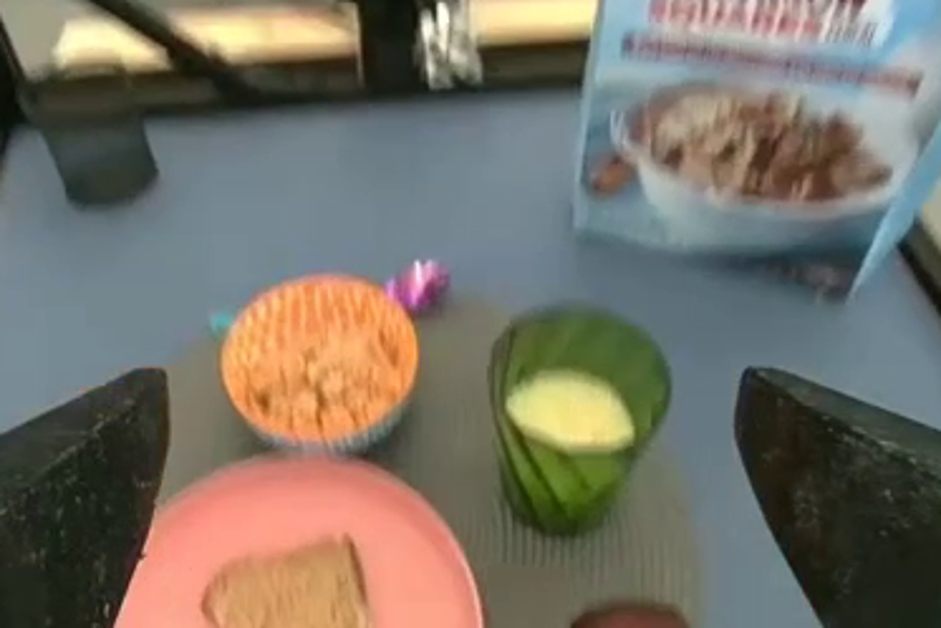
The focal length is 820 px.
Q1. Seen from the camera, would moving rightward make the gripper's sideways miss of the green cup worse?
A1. no

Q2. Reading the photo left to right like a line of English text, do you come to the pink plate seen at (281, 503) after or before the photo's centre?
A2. before

